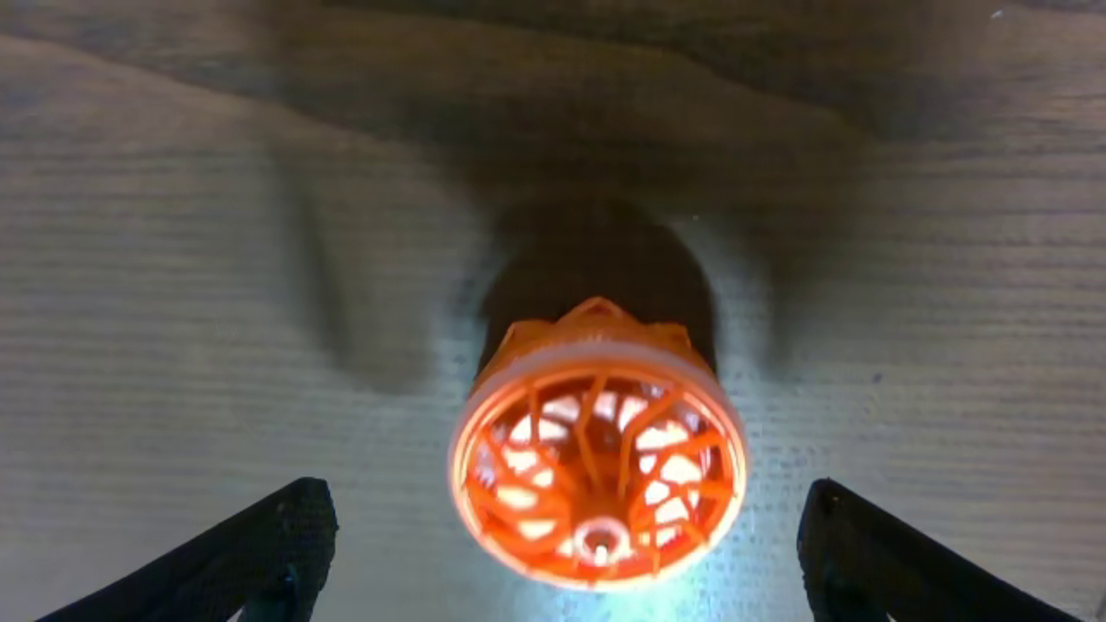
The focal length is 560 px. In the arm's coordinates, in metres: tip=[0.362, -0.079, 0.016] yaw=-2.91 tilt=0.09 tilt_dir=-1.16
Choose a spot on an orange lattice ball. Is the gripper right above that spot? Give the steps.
Orange lattice ball: pixel (598, 443)
Spot straight below the gripper: (551, 510)
Gap right in the picture ≈ 0.008 m
Gap up in the picture ≈ 0.015 m
Picture right, in the arm's axes = (cos(yaw), sin(yaw)) = (cos(-2.91), sin(-2.91)) = (-0.973, -0.230)
Picture up, in the arm's axes = (-sin(yaw), cos(yaw)) = (0.230, -0.973)
Move = gap right * picture right + gap up * picture up = 0.008 * (-0.973, -0.230) + 0.015 * (0.230, -0.973) = (-0.004, -0.016) m
New position = tip + move = (0.362, -0.079) + (-0.004, -0.016) = (0.358, -0.095) m
Distance to move = sqrt((-0.004)^2 + (-0.016)^2) = 0.016 m
Lined up (within 0.02 m)? 0.016 < 0.02, so yes
